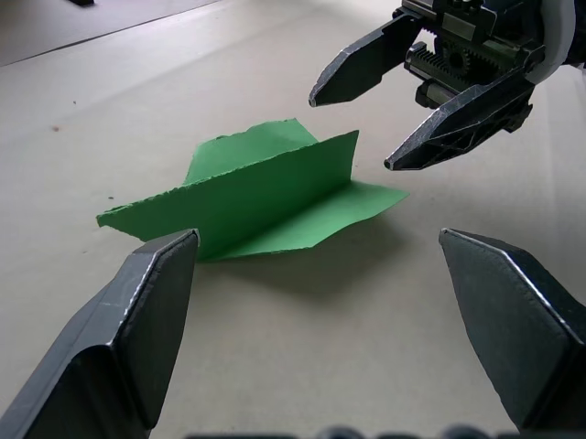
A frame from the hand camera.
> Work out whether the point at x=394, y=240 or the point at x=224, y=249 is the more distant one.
the point at x=394, y=240
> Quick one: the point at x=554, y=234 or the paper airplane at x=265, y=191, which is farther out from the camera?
the point at x=554, y=234
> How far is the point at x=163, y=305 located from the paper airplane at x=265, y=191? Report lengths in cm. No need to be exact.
11cm
